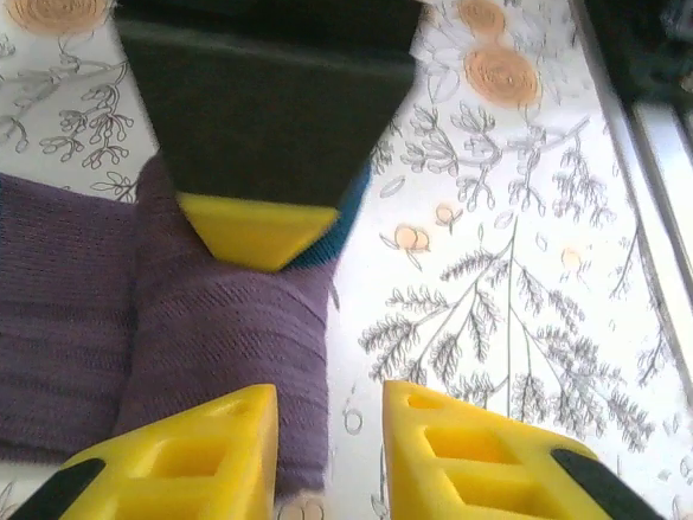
<question>Sideways move to line up with the sock at 36,318, please.</question>
<answer>Left by 0.083 m</answer>
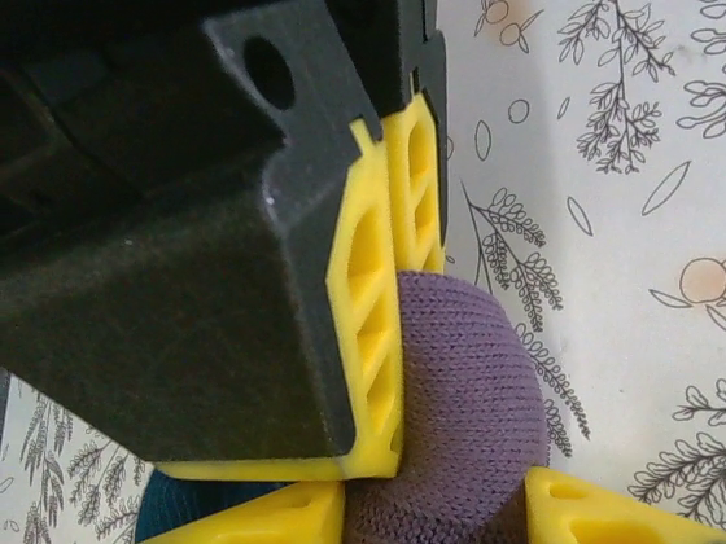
<question>Sideways move to line up with the purple knit at 436,534, please.</question>
<answer>Right by 0.001 m</answer>
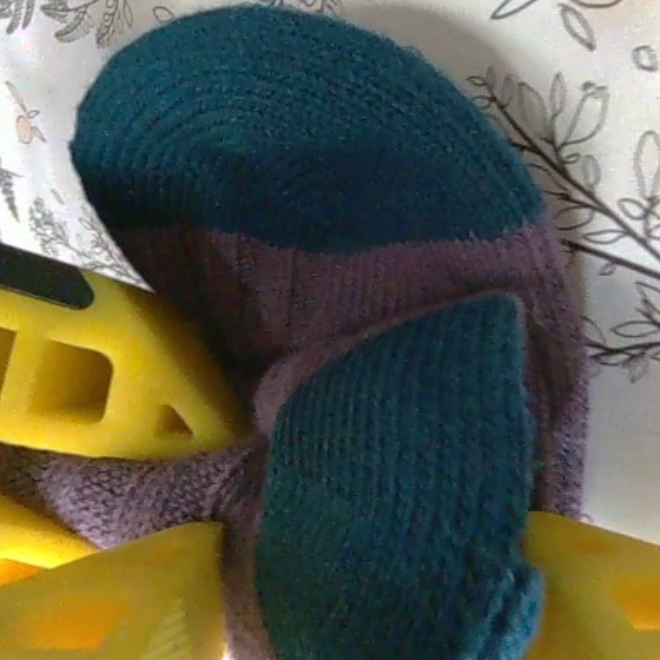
<question>Sideways move to line up with the sock at 298,181, please.</question>
<answer>Left by 0.010 m</answer>
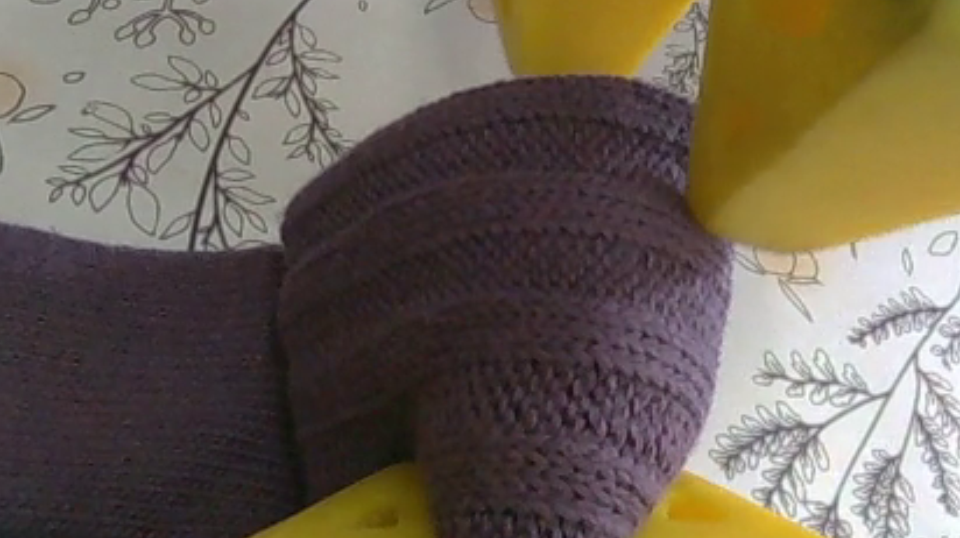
<question>Sideways move to line up with the sock at 506,292, please.</question>
<answer>Left by 0.002 m</answer>
